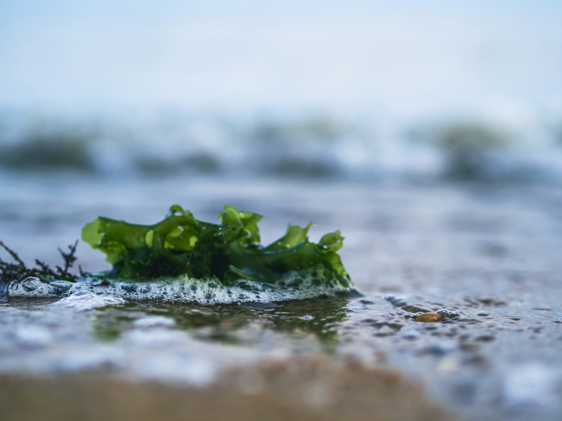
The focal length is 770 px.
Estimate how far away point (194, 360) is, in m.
0.31
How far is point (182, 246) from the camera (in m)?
0.42
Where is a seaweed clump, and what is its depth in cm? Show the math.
Location: (212, 250)
Edges: (82, 238), (338, 256)
Span in the image = sqrt((338 - 82)^2 + (256 - 238)^2) = 257 px
True span ≈ 14.0 cm
Depth = focal length * true span / span in the image = 770 * 14.0 / 257 = 41.9 cm
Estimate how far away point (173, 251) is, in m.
0.42
